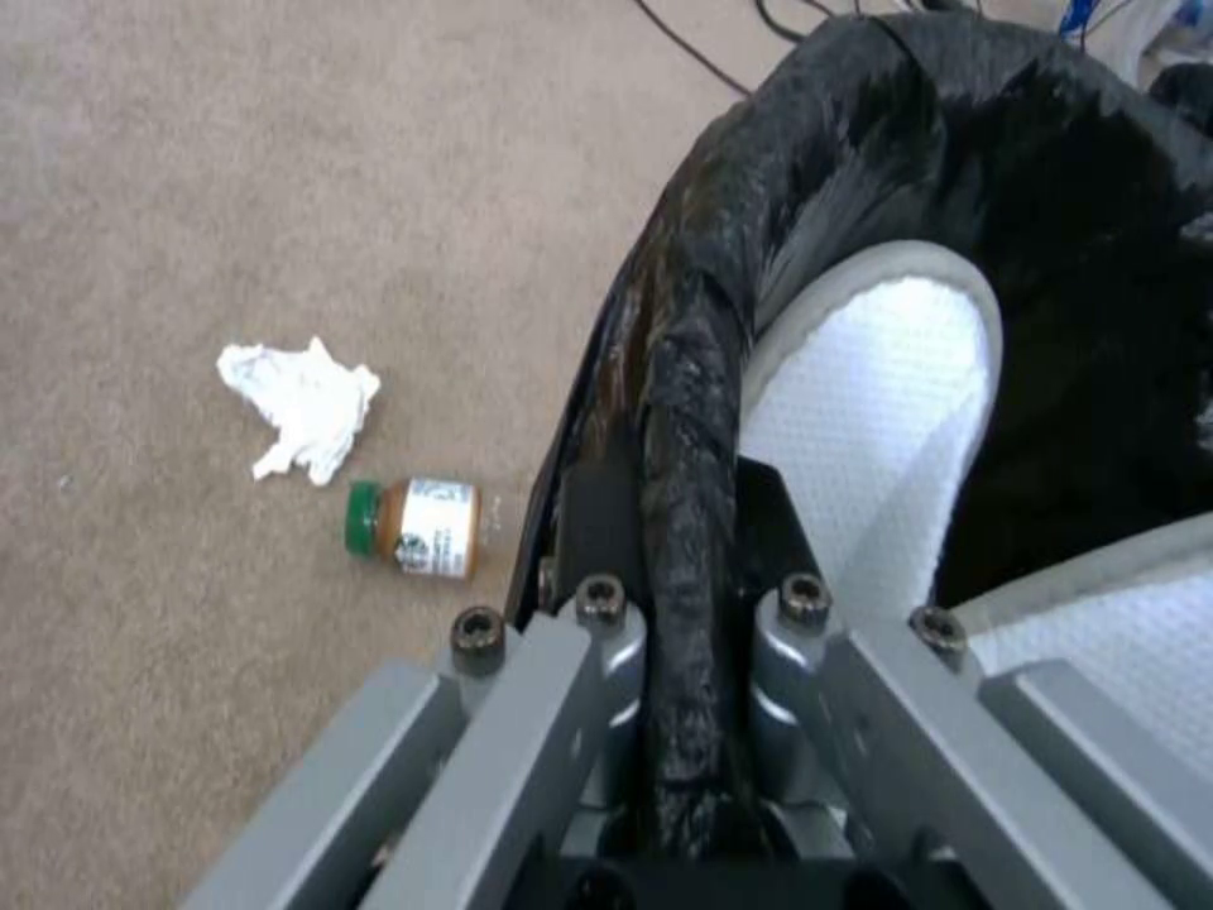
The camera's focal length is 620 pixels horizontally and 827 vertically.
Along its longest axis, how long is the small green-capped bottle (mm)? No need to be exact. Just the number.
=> 91
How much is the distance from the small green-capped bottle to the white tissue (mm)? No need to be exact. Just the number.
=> 131
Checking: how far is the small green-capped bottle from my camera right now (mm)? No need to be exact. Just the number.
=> 432
